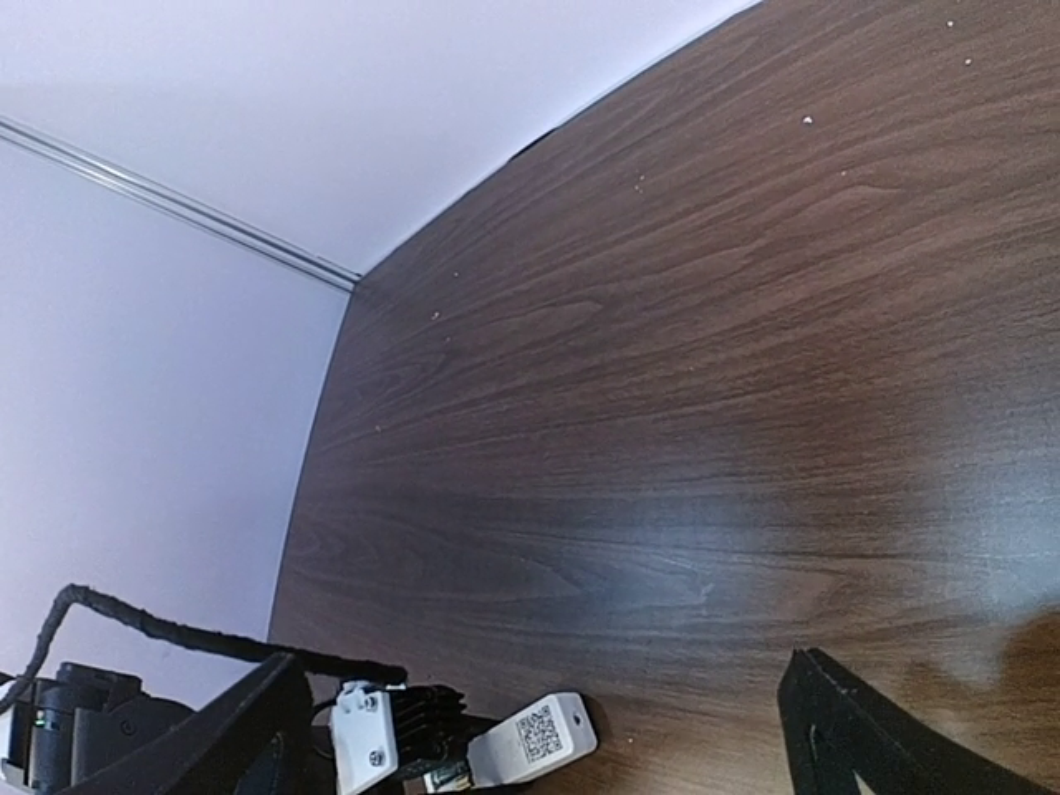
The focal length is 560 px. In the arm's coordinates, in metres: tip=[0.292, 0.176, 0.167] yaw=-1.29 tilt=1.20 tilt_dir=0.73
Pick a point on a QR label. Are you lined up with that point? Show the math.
QR label: at (539, 736)
Spot straight below the gripper: (849, 674)
Gap right in the image: about -0.159 m
Gap up in the image: about -0.013 m
Image right, in the arm's axes = (cos(yaw), sin(yaw)) = (cos(-1.29), sin(-1.29)) = (0.277, -0.961)
Image up, in the arm's axes = (-sin(yaw), cos(yaw)) = (0.961, 0.277)
Move = gap right * image right + gap up * image up = -0.159 * (0.277, -0.961) + (-0.013) * (0.961, 0.277) = (-0.057, 0.149) m
New position = tip + move = (0.292, 0.176) + (-0.057, 0.149) = (0.235, 0.325) m
Length of the move = sqrt((-0.057)^2 + 0.149^2) = 0.160 m
Lined up (within 0.02 m)? 0.160 >= 0.02, so no
